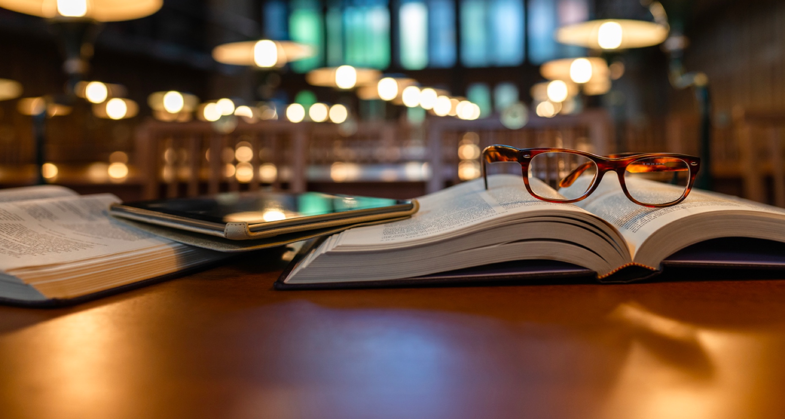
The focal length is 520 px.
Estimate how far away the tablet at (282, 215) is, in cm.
46.1
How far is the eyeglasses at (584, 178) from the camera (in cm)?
46.4
